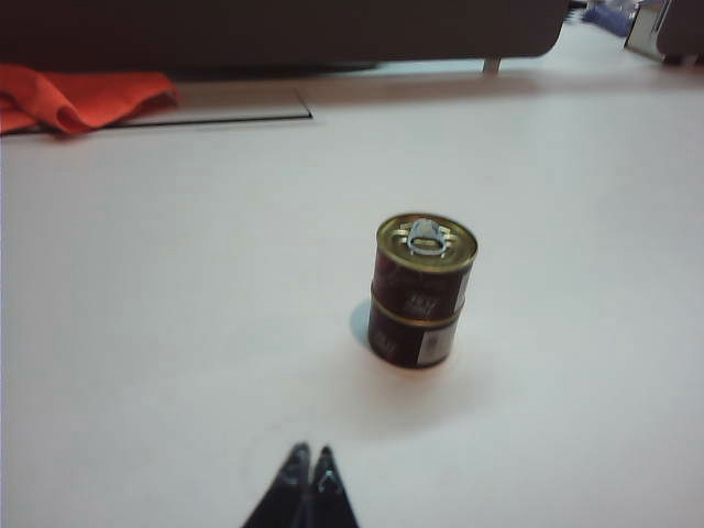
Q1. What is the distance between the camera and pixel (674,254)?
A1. 15.9 in

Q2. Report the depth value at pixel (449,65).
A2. 31.1 in

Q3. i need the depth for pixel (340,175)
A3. 18.7 in

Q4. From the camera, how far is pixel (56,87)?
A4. 21.5 in

